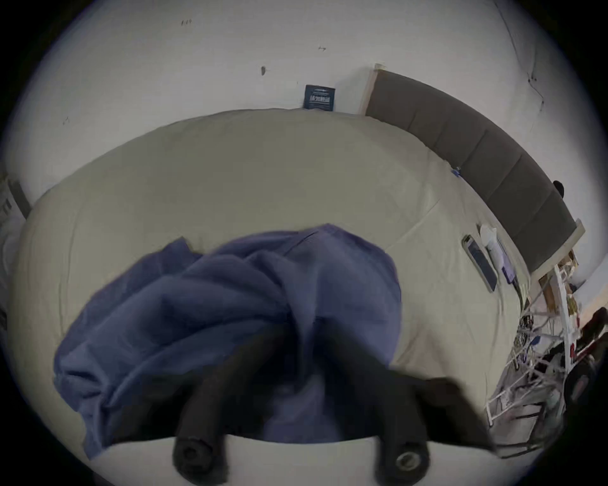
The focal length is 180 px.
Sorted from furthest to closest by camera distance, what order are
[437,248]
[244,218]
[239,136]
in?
[239,136] > [437,248] > [244,218]

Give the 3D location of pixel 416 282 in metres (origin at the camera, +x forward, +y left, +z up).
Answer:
(0.219, -0.158, -0.055)

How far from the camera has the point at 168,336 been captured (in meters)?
0.12

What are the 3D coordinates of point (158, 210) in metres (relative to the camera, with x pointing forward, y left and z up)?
(0.212, 0.221, 0.051)

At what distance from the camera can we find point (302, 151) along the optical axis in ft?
1.21

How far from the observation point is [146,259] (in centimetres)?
16.1

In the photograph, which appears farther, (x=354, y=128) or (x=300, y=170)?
(x=354, y=128)

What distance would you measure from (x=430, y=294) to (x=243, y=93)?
939 mm

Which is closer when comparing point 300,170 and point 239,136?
point 300,170

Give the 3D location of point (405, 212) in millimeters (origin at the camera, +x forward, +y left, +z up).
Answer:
(301, -190, 59)

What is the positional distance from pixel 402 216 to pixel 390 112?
0.75 meters

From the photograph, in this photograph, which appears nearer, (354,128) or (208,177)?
(208,177)

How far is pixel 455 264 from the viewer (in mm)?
255

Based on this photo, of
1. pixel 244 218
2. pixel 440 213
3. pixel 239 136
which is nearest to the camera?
pixel 244 218

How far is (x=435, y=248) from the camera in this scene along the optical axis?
0.869ft

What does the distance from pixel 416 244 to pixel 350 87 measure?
98.8 cm

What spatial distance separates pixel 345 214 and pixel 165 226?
26.3cm

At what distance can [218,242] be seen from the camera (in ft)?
0.66

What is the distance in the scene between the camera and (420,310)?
0.20m

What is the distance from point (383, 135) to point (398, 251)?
551mm

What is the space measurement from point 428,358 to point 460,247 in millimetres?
250

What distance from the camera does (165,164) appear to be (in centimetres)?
28.5

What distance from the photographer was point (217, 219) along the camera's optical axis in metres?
0.22
